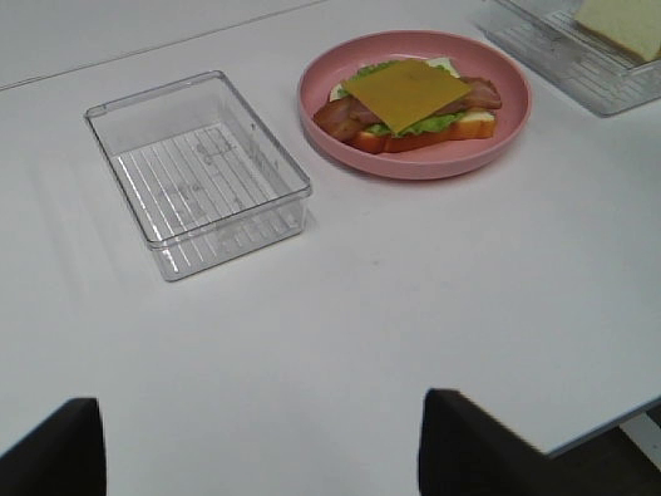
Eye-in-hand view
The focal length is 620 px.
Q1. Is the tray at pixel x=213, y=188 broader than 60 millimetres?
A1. yep

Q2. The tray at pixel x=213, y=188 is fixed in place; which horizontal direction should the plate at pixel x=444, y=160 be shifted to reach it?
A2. left

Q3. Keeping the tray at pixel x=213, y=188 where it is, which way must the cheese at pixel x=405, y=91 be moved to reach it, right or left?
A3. left

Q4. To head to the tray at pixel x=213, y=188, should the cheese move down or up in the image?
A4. down

